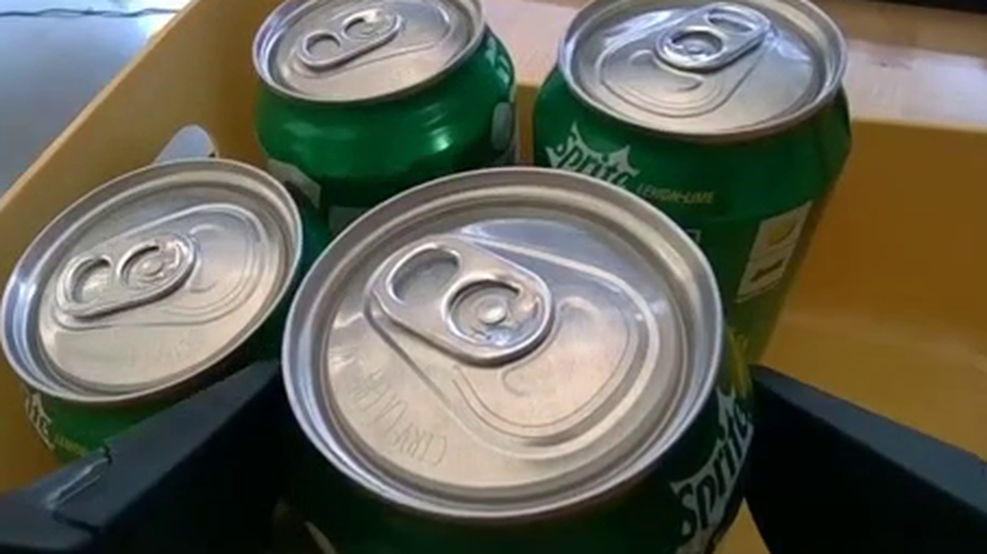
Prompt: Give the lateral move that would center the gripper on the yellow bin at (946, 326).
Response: Just about 145 millimeters to the right.

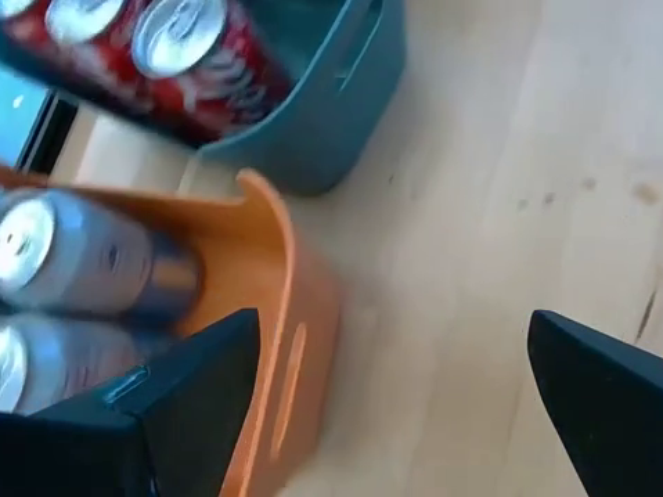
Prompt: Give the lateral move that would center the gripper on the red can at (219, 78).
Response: Just about 75 millimeters to the left.

